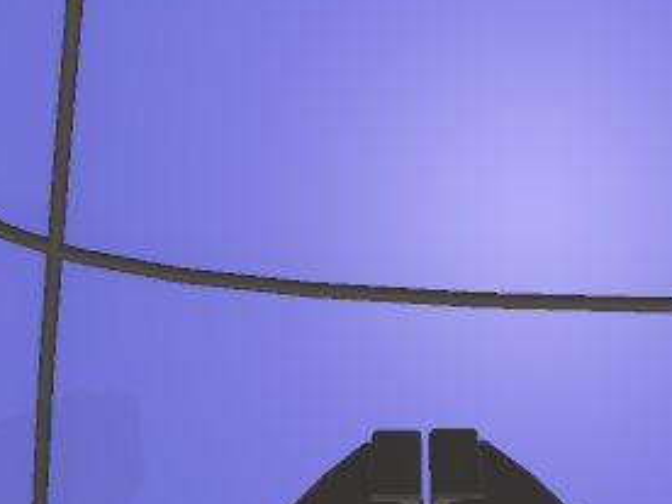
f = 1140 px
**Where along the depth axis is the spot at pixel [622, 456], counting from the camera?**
Roughly 27.9 cm.

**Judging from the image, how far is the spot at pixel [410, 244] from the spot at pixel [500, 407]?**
Close to 4.7 cm.

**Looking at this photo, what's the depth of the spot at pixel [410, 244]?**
26.5 cm from the camera.

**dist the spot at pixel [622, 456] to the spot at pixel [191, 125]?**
Estimated: 13.1 cm.

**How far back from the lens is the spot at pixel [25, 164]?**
Its depth is about 26.6 cm.

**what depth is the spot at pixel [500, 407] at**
Looks like 27.7 cm.

